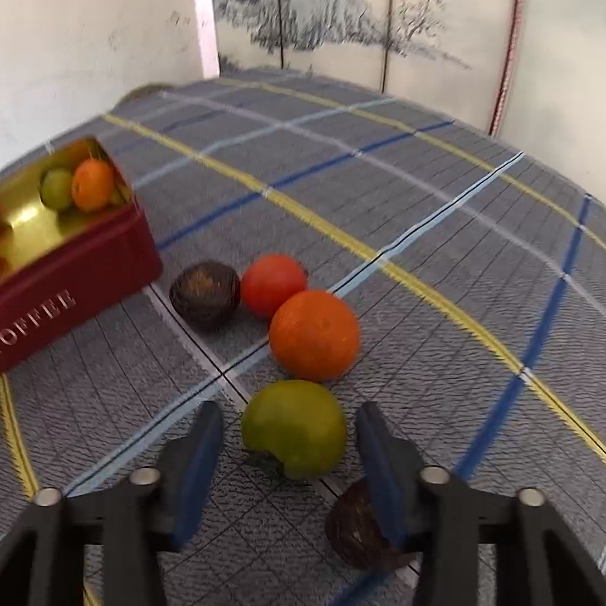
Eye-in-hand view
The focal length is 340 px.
[request] Which is at less depth: the red fruit at <274, 277> or the green fruit at <292, 420>?
[reply] the green fruit
[request] Estimate the distance that separates the orange at <314, 330> and the red fruit at <274, 277>. Roughly is fine. Spell it out.
[reply] three centimetres
[request] Does the green fruit at <292, 420> stretch wider than 1.8 centimetres? (Y/N)
[reply] Y
